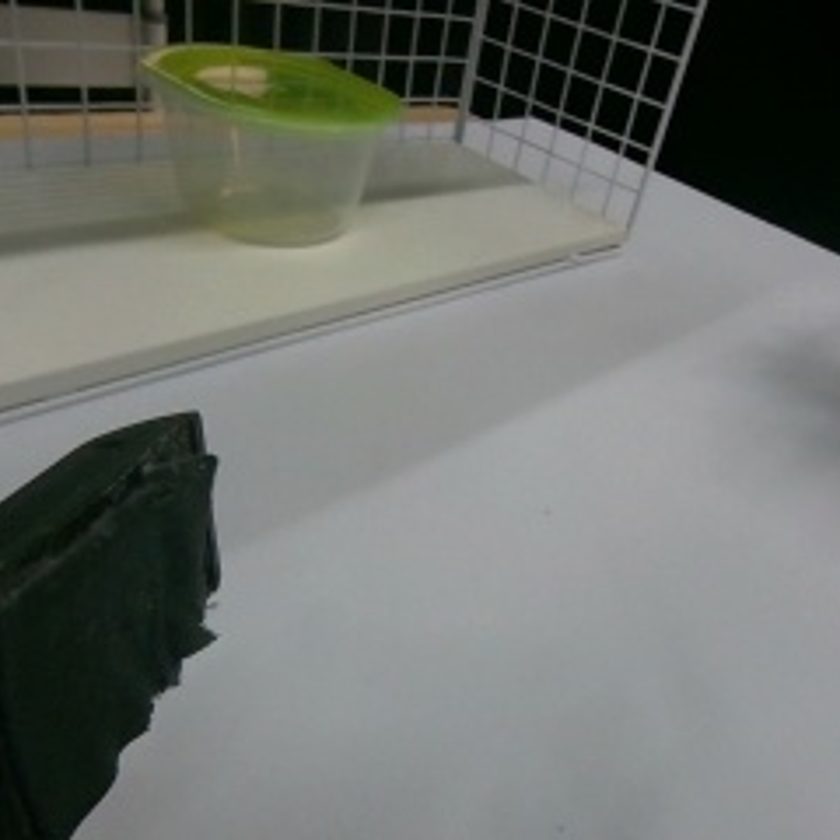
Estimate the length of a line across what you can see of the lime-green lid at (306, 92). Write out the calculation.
True size ≈ 10.4 cm
Edges: (147, 71), (401, 105)
Size in the image = √((401 - 147)² + (105 - 71)²) = 256 px
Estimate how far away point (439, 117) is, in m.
0.65
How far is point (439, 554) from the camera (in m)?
0.23
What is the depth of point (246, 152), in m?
0.30
